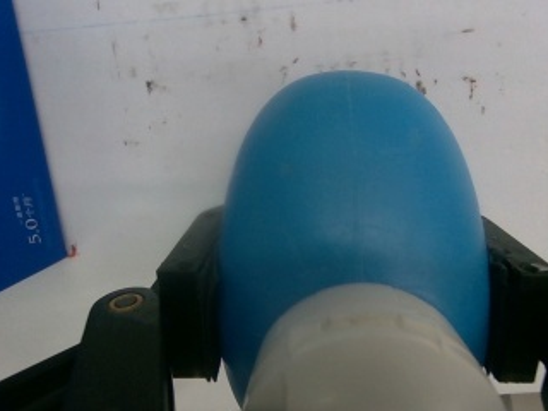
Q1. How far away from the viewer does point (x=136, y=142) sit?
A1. Roughly 26.4 cm.

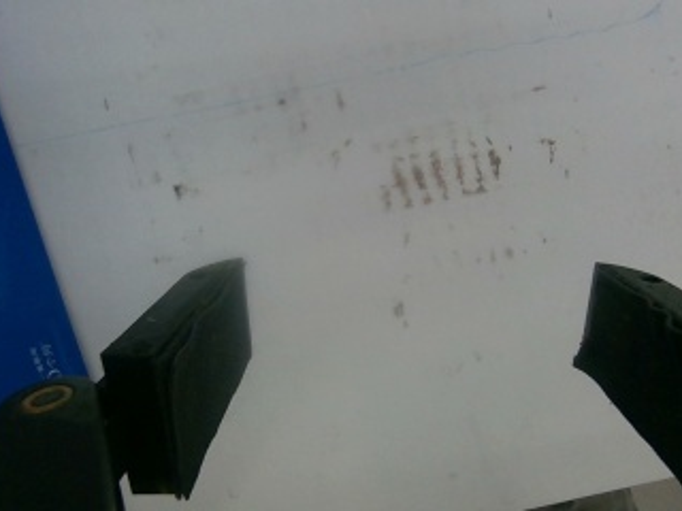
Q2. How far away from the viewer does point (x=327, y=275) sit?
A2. Roughly 27.6 cm.

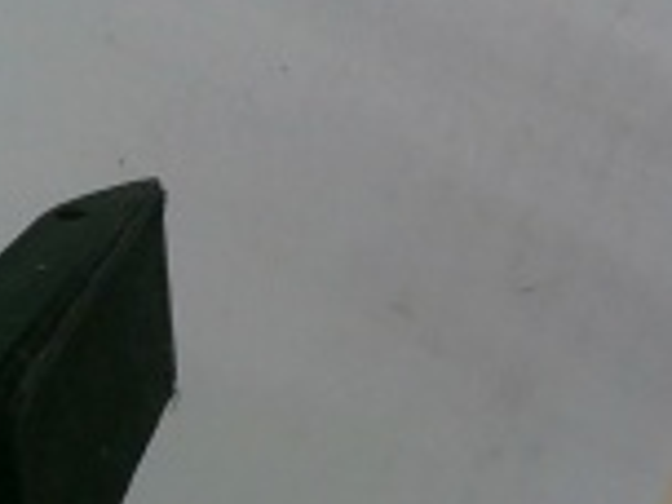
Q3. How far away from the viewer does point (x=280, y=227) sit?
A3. Roughly 21.9 cm.

